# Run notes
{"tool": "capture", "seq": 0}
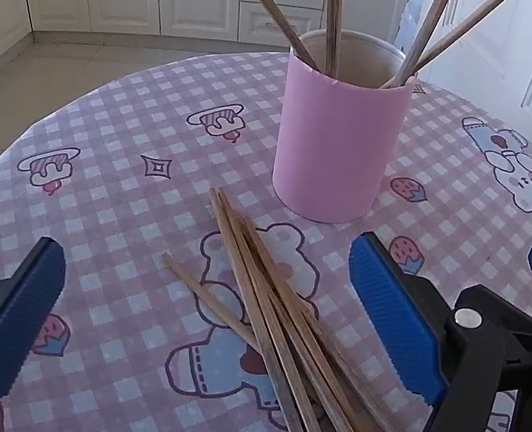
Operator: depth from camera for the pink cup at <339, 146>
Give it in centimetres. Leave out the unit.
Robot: 22.5
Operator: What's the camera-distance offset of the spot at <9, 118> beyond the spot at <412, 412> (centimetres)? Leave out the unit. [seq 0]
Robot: 116.8
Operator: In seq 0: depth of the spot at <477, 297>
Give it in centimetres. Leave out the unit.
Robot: 12.8
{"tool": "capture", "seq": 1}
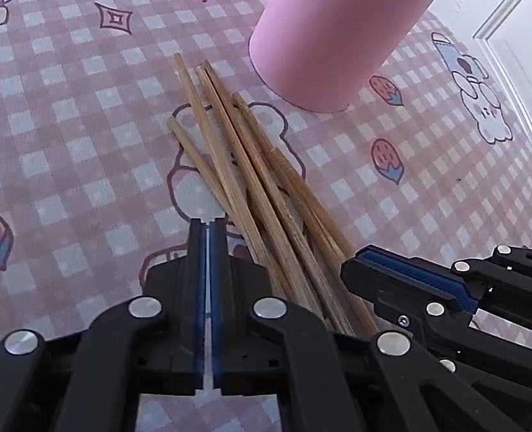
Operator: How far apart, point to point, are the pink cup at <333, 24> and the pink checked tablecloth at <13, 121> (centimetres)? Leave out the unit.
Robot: 16.6
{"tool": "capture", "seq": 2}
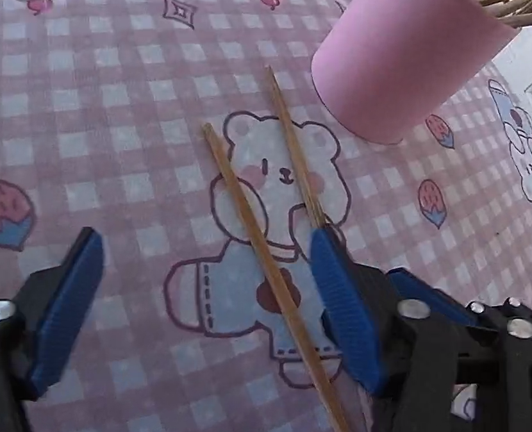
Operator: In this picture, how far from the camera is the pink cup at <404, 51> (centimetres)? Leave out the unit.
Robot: 17.1
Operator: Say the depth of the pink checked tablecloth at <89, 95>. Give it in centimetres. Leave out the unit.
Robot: 16.2
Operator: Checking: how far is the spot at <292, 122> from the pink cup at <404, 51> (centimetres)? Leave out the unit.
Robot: 7.0
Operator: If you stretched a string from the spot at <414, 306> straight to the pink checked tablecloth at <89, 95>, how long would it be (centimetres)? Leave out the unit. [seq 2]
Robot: 15.7
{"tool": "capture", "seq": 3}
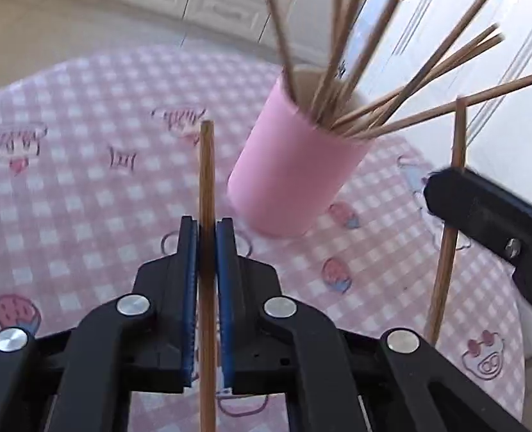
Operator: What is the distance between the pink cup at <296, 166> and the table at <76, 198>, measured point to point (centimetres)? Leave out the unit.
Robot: 15.5
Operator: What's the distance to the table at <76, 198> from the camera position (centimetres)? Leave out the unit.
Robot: 25.8
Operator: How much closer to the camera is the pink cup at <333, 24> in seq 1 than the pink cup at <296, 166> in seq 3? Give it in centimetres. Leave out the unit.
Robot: 7.5
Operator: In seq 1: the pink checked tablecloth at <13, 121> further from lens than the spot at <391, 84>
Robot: No.
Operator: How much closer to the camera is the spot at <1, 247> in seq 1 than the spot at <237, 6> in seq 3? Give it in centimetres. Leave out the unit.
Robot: 155.0
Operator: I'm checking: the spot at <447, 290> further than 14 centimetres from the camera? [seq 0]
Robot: Yes.
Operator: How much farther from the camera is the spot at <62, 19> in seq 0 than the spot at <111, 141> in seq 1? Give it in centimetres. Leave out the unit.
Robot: 155.8
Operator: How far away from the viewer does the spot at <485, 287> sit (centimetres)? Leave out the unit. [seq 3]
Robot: 37.1
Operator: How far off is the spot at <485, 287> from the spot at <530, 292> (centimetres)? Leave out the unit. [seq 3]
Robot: 32.3
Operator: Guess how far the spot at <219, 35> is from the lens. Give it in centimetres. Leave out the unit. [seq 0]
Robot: 180.1
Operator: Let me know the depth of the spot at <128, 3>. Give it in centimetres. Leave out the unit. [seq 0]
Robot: 167.2
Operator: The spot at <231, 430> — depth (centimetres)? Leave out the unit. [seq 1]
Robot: 14.9
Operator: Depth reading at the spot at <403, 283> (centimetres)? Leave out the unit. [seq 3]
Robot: 33.2
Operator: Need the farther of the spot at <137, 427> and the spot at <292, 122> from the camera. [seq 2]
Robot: spot at <292, 122>
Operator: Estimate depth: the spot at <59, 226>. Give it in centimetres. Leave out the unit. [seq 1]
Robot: 15.1
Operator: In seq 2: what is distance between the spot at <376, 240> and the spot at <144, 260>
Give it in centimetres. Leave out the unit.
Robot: 11.7
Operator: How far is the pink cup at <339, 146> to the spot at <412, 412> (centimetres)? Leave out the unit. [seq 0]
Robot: 15.9
